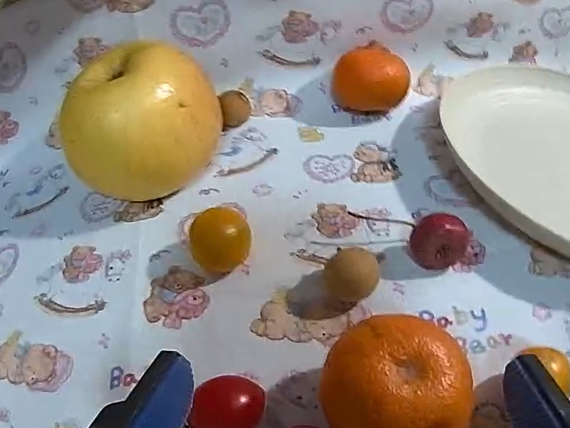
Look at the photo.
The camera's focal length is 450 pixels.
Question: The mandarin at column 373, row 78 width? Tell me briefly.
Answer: 4.7 centimetres wide.

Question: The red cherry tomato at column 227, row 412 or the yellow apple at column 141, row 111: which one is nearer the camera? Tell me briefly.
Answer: Closer: the red cherry tomato

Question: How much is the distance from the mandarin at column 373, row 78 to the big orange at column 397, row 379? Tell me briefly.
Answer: It comes to 19.2 centimetres.

